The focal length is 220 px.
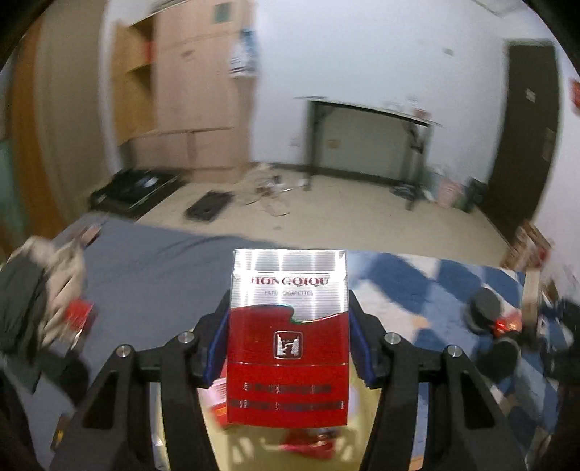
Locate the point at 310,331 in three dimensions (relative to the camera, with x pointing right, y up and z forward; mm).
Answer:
(10, -39, 86)

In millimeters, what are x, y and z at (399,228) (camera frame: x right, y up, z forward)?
(719, 57, 1289)

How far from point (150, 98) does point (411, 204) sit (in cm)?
236.5

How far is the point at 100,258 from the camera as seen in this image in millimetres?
327

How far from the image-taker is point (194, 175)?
1648 mm

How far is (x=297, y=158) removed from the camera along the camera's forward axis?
1.881 m

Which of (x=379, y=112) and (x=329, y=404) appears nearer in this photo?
(x=329, y=404)

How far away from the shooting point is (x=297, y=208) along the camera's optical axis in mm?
1405

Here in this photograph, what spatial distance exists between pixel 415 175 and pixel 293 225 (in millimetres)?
1313

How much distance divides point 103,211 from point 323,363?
1.729m

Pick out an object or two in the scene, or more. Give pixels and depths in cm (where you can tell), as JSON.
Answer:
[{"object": "wardrobe", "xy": [189, 83], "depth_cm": 118.6}, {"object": "grey cloth", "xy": [156, 272], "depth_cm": 32.9}, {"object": "pale yellow tray", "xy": [363, 409], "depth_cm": 17.8}, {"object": "desk", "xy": [370, 141], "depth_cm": 165.3}, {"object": "red pack", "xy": [78, 315]}]

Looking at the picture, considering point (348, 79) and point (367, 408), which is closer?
point (367, 408)

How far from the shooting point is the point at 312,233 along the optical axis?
1.203 m

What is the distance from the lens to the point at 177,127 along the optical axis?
139.8cm

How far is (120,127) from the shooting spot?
1.251m

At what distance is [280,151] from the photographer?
186.1 centimetres

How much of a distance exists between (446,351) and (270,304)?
78 millimetres

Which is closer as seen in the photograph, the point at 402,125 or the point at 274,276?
the point at 274,276
